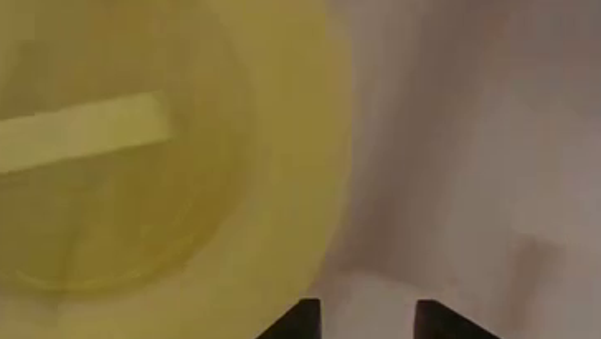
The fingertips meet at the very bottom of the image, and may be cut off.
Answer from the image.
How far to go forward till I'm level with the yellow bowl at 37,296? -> 2 centimeters
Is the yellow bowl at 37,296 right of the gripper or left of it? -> left
